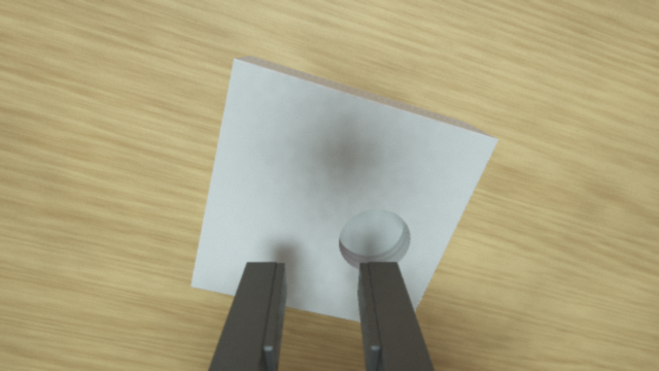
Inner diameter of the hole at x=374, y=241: 2.6 centimeters
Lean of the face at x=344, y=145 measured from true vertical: 90 degrees
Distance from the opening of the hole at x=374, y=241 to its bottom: 1.1 centimeters
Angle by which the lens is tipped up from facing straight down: 22 degrees
